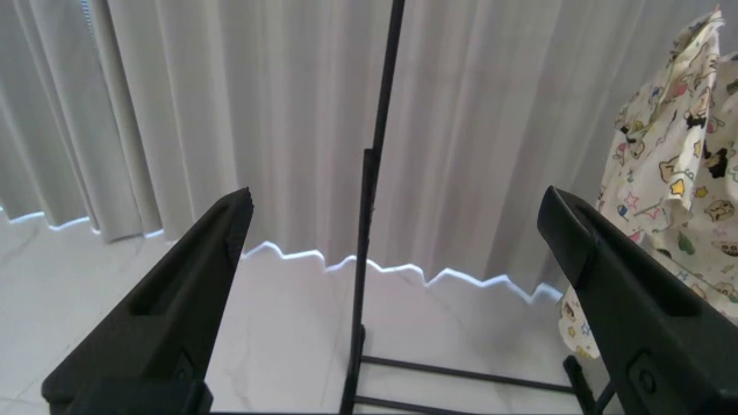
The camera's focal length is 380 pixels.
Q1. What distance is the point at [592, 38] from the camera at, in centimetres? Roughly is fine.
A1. I'd say 114 centimetres.

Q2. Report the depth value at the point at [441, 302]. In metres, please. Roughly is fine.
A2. Approximately 1.50 metres.

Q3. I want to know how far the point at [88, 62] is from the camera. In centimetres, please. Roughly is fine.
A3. The camera is 129 centimetres from the point at [88, 62].

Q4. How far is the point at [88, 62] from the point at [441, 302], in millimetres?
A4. ~1557 millimetres

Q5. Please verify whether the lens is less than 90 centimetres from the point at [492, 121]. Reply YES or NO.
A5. NO

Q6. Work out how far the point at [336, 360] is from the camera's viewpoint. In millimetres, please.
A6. It's roughly 1229 millimetres from the lens.

